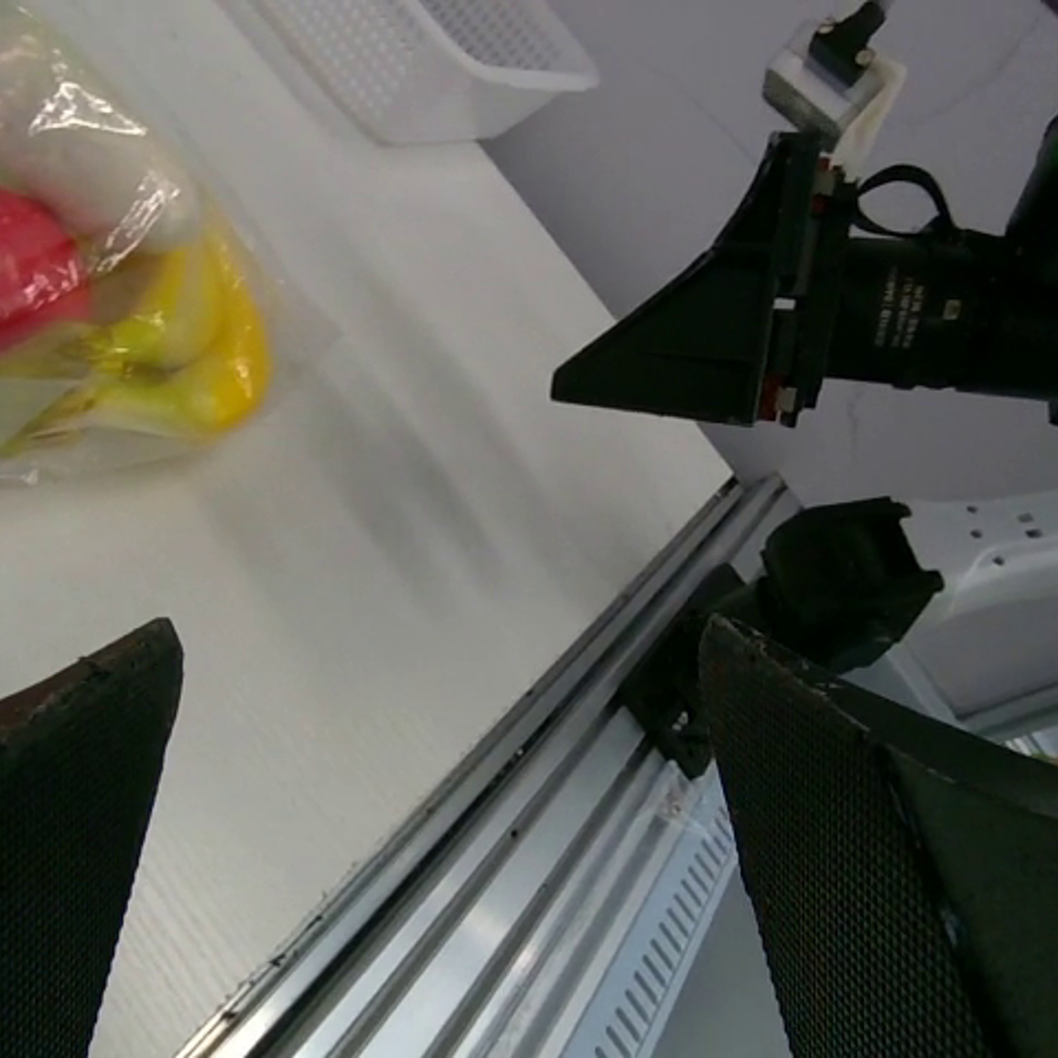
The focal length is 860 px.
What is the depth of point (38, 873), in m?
0.099
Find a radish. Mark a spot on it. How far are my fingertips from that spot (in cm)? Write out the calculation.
Where the fingertips would meet: pixel (437, 638), depth ≈ 14.9 cm
Radish: pixel (27, 100), depth ≈ 30.4 cm
Forward = object depth − fingertip depth = 30.4 − 14.9 = 15.5 cm
Right of the fingertips ≈ -14.8 cm
Down from the fingertips ≈ -17.3 cm
Straight-line distance = √(forward² + right² + down²) = √(15.5² + (-14.8)² + (-17.3)²) = 27.5 cm
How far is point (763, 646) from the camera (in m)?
0.128
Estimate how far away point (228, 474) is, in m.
0.410
